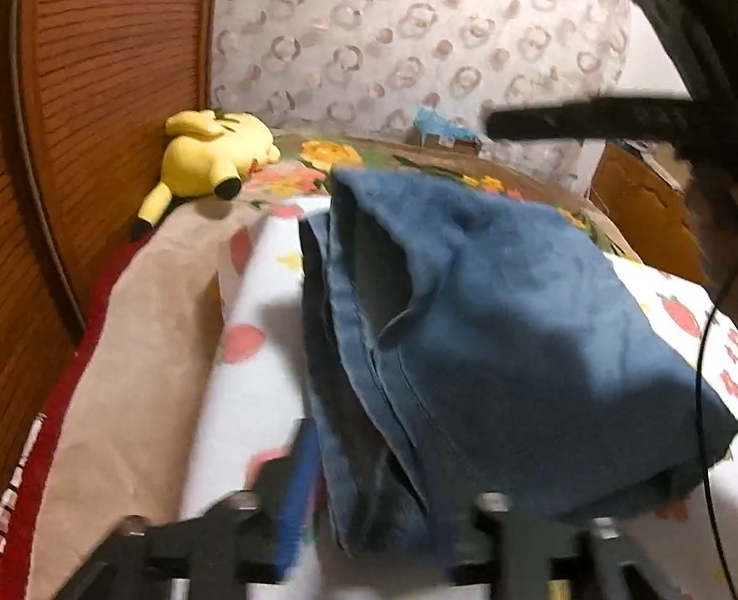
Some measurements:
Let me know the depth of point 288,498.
Approx. 81 mm
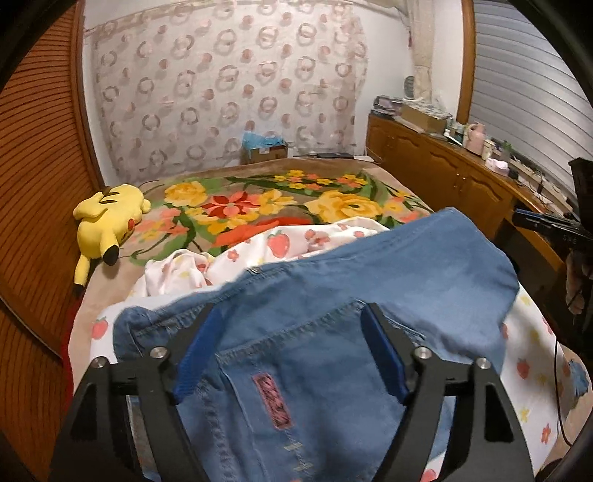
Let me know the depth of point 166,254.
Approx. 618 mm
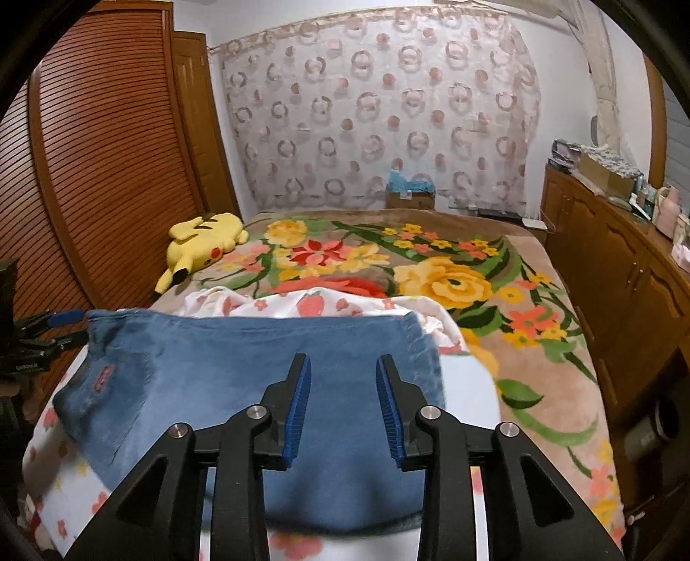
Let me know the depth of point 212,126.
Approx. 1643 mm
